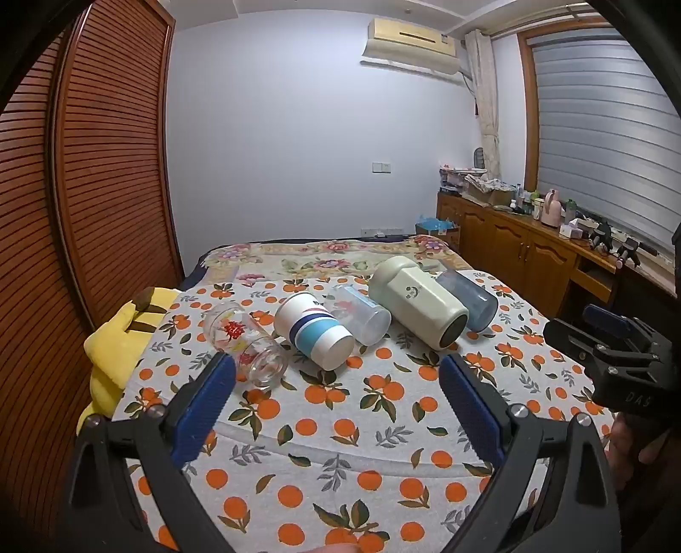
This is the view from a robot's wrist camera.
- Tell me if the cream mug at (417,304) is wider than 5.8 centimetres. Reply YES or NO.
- YES
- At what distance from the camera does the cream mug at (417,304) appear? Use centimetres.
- 32.6 centimetres
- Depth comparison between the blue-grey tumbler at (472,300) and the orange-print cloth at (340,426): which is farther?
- The blue-grey tumbler
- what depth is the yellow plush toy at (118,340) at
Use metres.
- 0.397 metres
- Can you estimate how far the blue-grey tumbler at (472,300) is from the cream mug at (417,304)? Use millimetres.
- 103 millimetres
